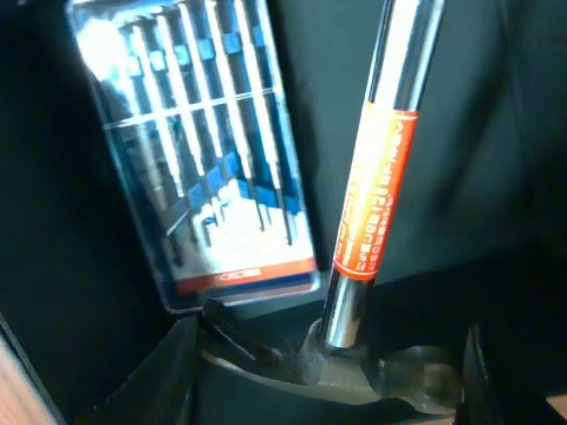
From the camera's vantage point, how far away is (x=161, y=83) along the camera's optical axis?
150 millimetres

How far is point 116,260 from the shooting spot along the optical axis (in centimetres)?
16.3

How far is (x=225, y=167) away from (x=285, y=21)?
61 mm

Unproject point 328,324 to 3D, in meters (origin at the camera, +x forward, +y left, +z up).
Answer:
(0.095, -0.011, -0.028)

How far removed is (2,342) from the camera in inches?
4.21

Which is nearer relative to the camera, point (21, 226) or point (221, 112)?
point (21, 226)

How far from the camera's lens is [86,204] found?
6.10 inches

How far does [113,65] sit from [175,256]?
0.276 feet

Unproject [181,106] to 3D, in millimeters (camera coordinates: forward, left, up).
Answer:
(153, 41, 42)

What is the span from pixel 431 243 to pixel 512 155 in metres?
0.049

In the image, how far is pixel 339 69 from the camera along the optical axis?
151mm

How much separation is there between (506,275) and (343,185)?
0.255ft

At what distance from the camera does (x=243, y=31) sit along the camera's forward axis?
14.4 centimetres

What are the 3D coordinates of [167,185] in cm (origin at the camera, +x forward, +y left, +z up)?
(16.3, 5.0, 1.1)

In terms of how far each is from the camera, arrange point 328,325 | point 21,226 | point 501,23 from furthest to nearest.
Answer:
point 501,23
point 21,226
point 328,325

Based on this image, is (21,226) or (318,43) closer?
(21,226)

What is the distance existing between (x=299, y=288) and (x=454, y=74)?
4.37 inches

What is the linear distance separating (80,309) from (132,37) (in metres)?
0.104

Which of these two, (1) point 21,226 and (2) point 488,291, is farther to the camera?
(2) point 488,291

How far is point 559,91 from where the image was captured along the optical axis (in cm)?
13.3

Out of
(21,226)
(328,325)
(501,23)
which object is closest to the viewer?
(328,325)

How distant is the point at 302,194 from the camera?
16.4cm

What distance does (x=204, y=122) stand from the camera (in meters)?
0.154
